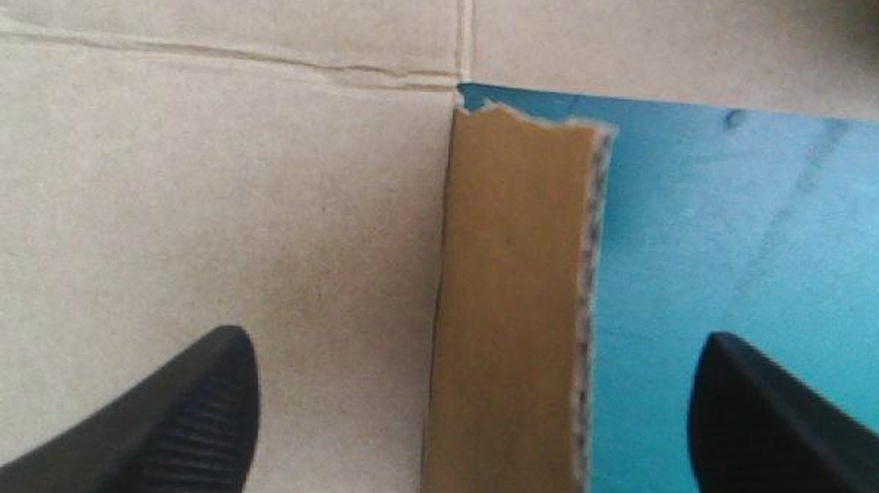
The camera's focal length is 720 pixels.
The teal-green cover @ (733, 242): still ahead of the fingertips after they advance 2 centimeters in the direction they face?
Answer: Yep
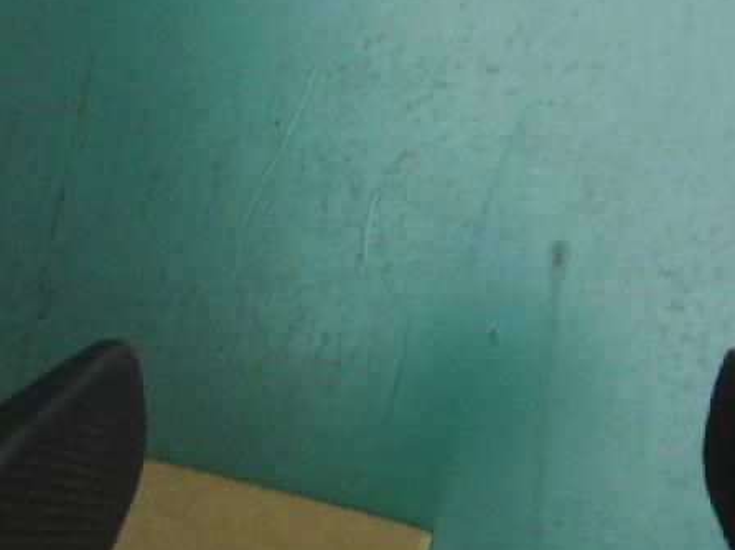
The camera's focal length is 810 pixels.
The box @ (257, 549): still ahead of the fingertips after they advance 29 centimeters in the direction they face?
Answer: Nope
